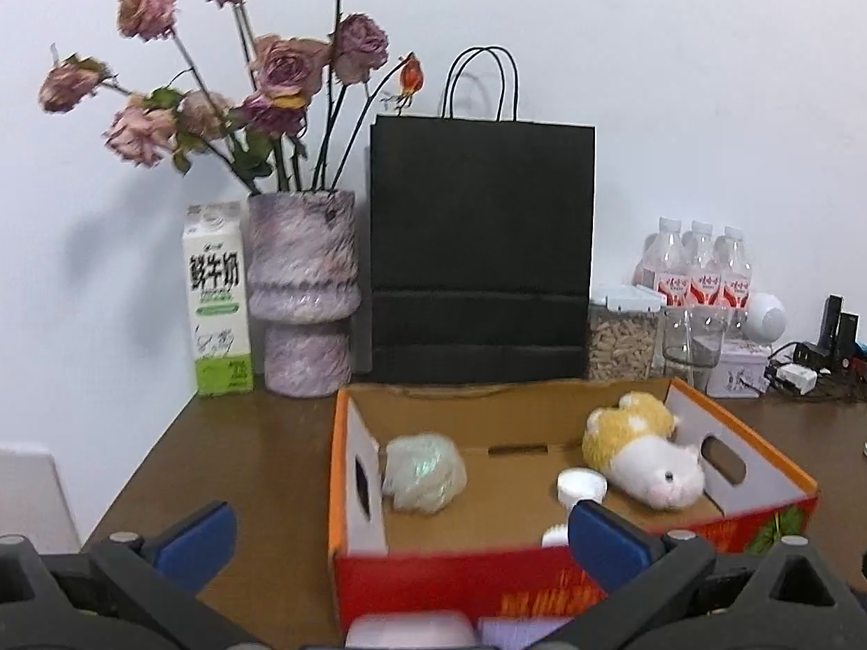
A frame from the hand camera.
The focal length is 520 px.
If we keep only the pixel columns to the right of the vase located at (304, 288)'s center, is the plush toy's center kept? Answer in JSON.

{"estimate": "yes"}

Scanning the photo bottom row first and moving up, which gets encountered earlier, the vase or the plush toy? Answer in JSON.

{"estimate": "the plush toy"}

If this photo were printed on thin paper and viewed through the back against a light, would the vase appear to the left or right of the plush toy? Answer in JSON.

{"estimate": "right"}

